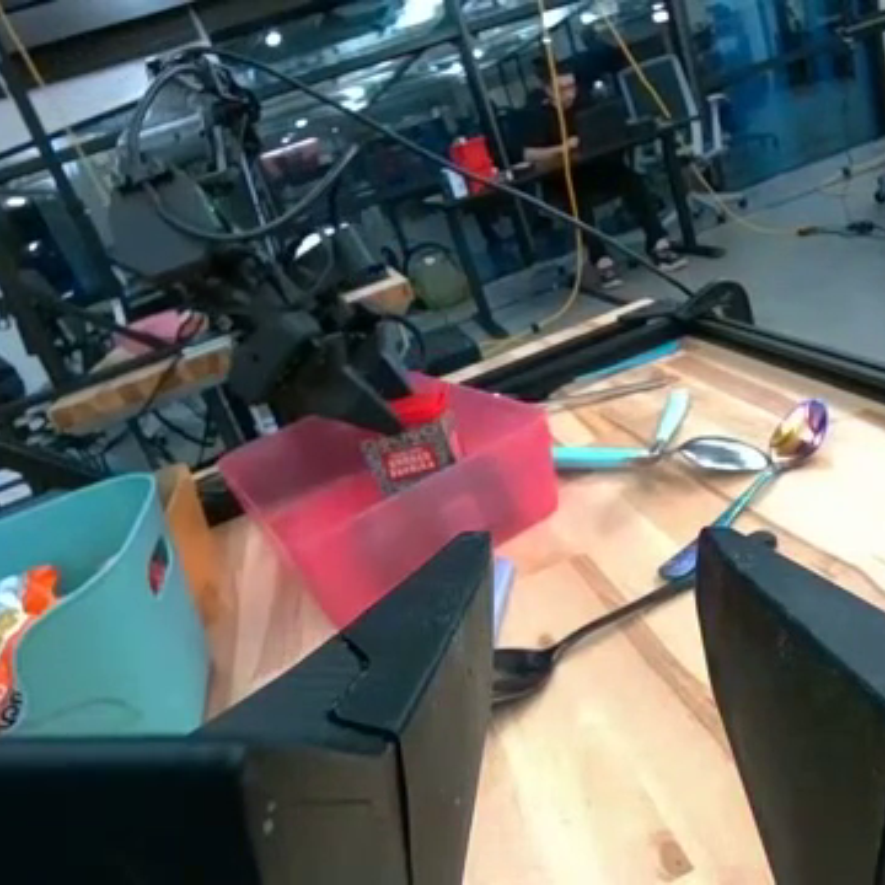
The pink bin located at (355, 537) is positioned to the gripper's left.
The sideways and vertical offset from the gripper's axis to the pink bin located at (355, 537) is 11.4 centimetres to the left and 15.9 centimetres down.
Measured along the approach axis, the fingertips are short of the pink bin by 31.4 centimetres.
